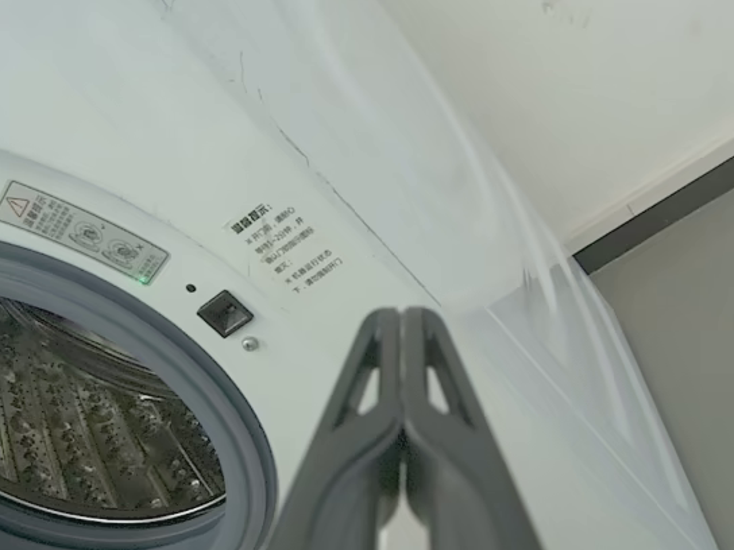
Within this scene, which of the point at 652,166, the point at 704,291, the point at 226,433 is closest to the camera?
the point at 226,433

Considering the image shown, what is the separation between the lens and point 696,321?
0.787 metres

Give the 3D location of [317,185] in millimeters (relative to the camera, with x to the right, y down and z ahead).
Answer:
(-21, -40, 299)

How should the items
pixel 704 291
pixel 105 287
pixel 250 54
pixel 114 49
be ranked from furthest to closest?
pixel 704 291
pixel 105 287
pixel 250 54
pixel 114 49

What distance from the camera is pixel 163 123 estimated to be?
0.940 feet

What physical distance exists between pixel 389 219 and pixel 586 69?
2.066ft

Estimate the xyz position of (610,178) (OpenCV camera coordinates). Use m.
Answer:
(0.343, -0.137, 0.924)

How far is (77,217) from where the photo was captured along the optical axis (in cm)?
33.6

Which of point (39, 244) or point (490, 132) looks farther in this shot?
point (490, 132)

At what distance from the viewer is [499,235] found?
22.16 inches

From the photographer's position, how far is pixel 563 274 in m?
0.724

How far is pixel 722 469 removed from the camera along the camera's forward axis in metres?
0.627

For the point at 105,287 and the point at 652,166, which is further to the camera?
the point at 652,166

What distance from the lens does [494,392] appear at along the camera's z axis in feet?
1.153

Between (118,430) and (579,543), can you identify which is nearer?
(579,543)

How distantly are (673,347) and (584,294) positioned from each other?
0.128m

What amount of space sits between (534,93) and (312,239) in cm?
65.6

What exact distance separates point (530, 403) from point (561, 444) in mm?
36

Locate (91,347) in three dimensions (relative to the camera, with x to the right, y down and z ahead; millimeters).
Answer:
(-371, 97, 911)

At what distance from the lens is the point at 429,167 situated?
48.4 centimetres

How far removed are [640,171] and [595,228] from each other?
0.099 metres

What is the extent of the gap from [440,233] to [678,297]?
0.566 metres

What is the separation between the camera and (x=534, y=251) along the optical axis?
66.4cm
